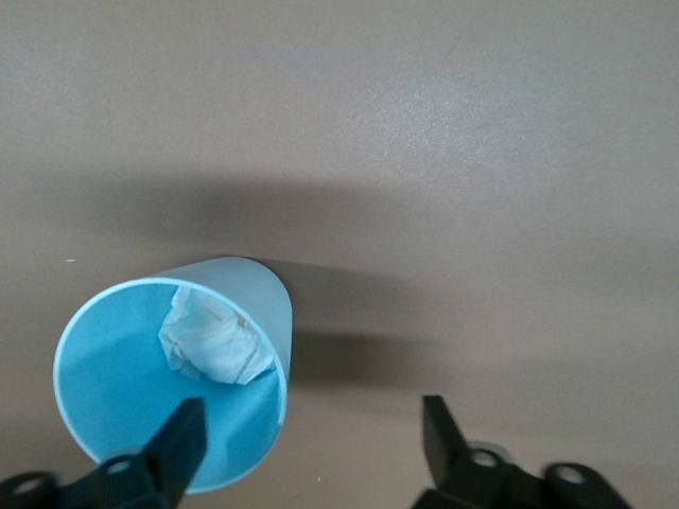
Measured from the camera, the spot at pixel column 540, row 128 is 18.7 centimeters away.
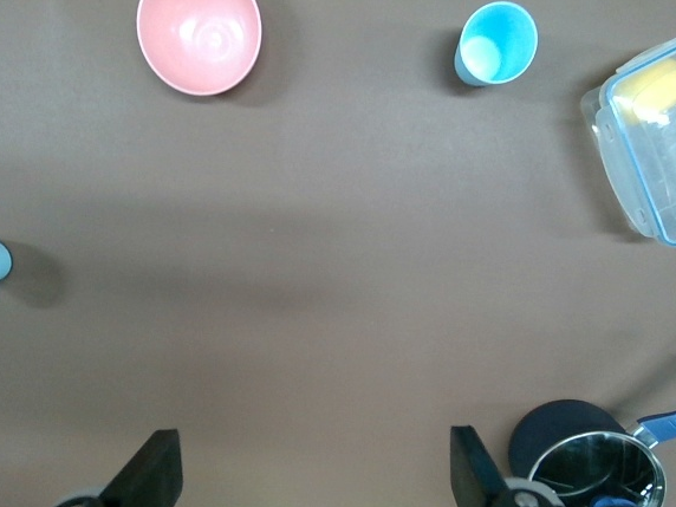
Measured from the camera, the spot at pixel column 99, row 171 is 58.6 centimeters away.
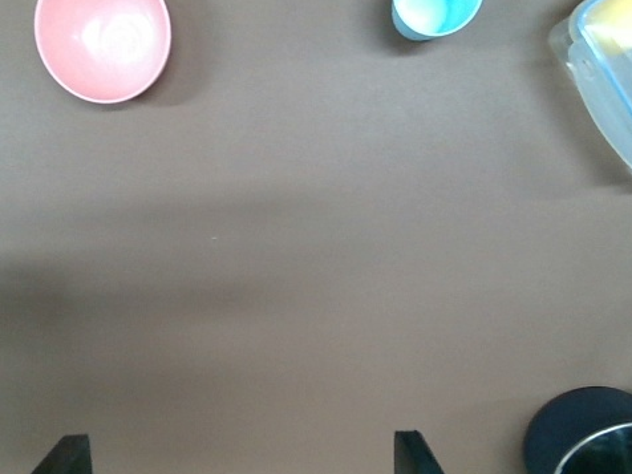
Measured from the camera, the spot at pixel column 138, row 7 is 51.8 centimeters away.
